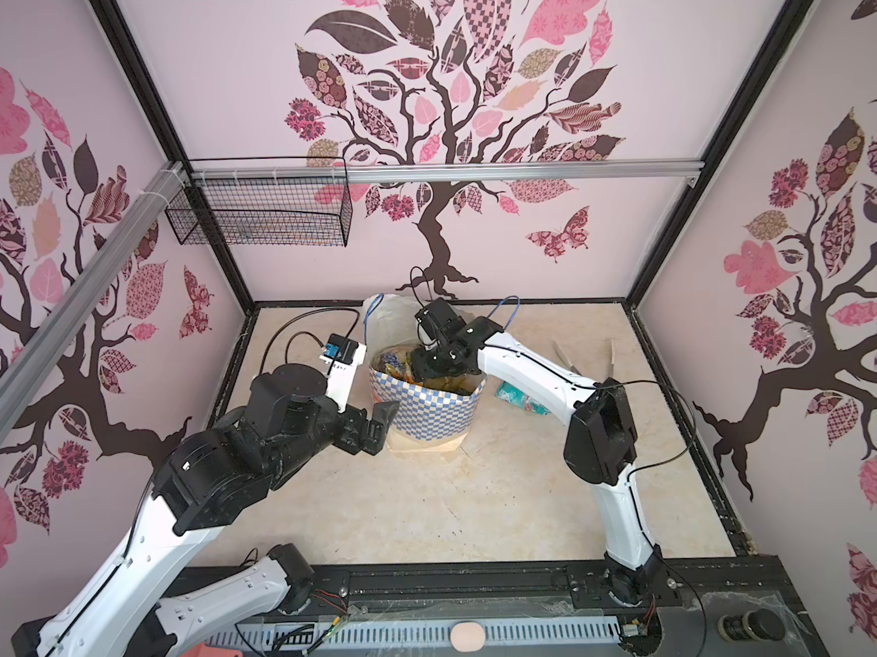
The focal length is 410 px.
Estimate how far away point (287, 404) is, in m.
0.40
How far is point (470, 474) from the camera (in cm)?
91.0
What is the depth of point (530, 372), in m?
0.60
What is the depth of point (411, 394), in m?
0.76
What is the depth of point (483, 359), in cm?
64.0
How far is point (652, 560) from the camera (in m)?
0.65
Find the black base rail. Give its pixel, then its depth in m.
(677, 615), 0.740 m
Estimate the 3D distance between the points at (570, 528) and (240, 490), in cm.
70.6
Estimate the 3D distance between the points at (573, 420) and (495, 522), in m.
0.42
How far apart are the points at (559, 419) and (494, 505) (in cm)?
37.8
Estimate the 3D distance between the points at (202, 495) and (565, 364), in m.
0.92
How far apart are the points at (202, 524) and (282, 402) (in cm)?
13.1
